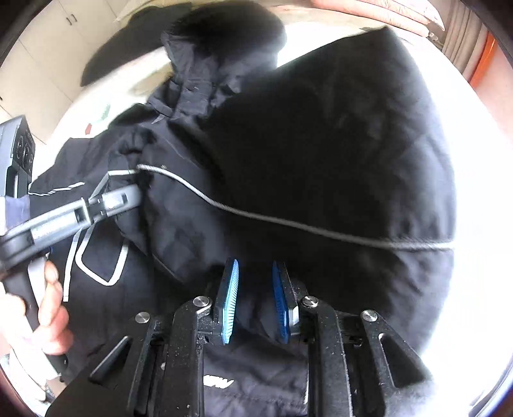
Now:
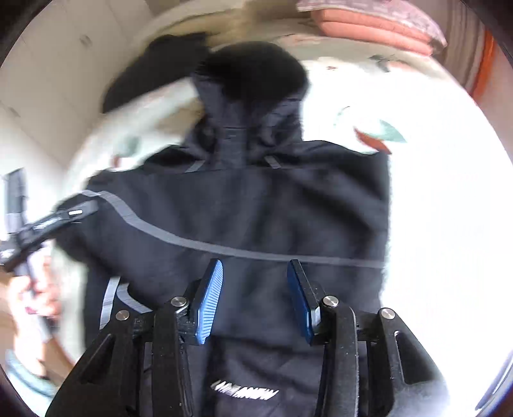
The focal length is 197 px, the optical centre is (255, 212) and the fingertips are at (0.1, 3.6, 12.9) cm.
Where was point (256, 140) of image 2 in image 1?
[219, 89]
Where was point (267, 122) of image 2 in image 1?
[235, 72]
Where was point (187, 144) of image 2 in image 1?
[152, 101]
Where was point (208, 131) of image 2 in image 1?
[174, 86]
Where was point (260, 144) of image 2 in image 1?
[222, 93]
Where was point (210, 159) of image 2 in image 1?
[173, 112]
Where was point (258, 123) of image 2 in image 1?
[225, 75]
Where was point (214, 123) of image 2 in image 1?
[182, 78]
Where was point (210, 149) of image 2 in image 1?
[173, 104]
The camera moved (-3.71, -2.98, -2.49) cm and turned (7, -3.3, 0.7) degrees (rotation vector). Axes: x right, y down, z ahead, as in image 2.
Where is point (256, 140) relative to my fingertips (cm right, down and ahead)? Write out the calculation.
Same point in image 1: (219, 89)
Lens distortion: too large to triangulate
Depth ~ 25.0 cm
Right of the camera ~ 0.1 cm
Down from the camera ~ -9.7 cm
From the fingertips = (right, down, depth) - fingertips = (0.1, -9.7, 25.0) - (0.1, 3.6, 12.9) = (0.0, -13.3, 12.1) cm
Between the fingers? no
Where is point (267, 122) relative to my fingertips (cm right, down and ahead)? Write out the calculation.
Same point in image 1: (235, 72)
Lens distortion: too large to triangulate
Depth ~ 25.1 cm
Right of the camera ~ 1.6 cm
Down from the camera ~ -12.4 cm
From the fingertips = (right, down, depth) - fingertips = (1.6, -12.4, 25.1) - (0.1, 3.6, 12.9) = (1.5, -16.0, 12.2) cm
Between the fingers? no
